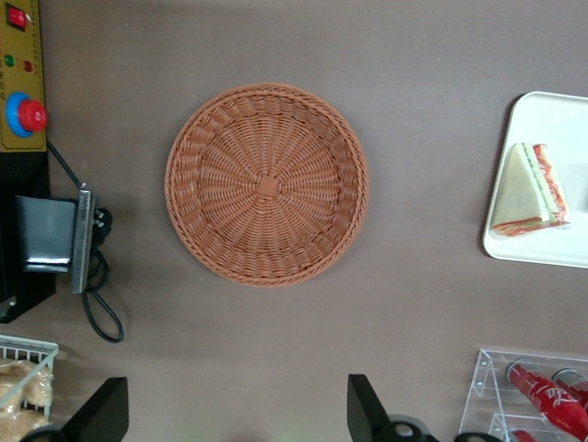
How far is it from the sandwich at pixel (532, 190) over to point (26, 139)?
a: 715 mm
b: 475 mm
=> a
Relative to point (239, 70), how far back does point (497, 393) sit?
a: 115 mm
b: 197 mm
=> a
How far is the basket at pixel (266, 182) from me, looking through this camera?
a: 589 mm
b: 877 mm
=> a
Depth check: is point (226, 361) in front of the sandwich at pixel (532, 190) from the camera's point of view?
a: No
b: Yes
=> a
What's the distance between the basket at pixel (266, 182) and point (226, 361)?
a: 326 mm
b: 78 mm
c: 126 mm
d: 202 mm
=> a
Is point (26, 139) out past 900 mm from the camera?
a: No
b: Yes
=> a
